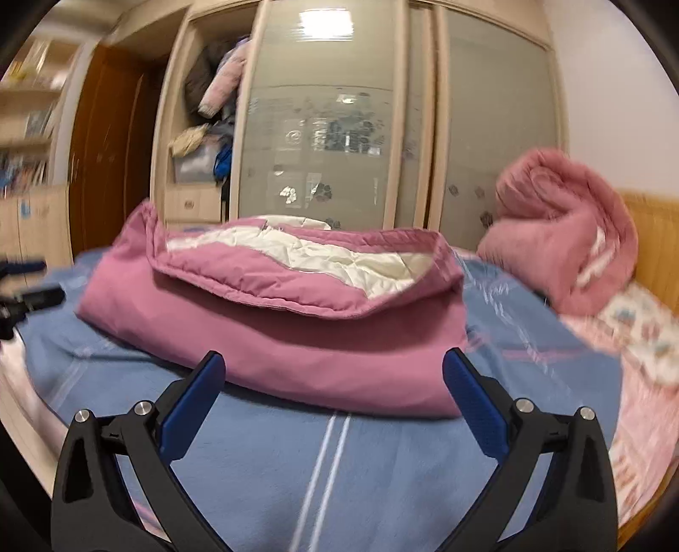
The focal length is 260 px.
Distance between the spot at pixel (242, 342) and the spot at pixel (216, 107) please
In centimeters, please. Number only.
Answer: 143.4
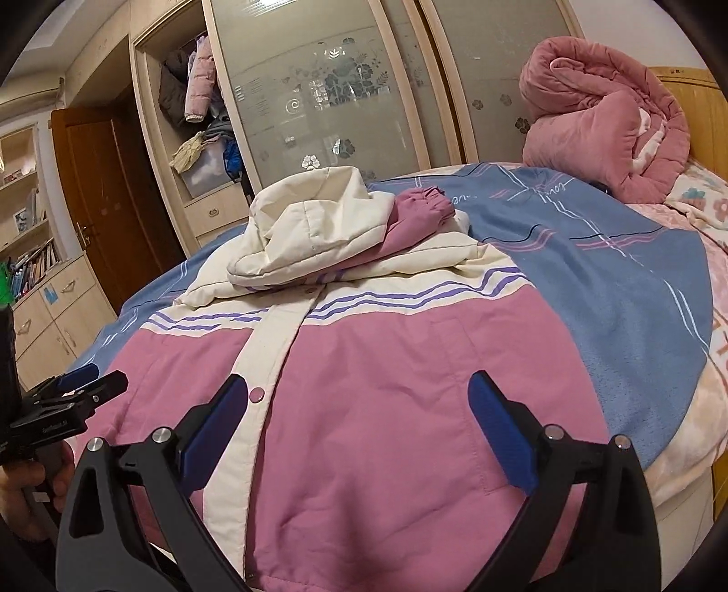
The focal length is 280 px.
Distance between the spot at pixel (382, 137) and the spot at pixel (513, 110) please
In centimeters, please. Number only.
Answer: 62.5
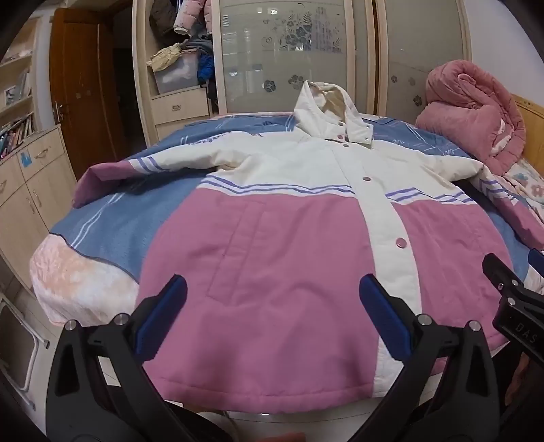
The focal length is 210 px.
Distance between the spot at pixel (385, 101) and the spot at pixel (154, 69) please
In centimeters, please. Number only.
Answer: 152.7
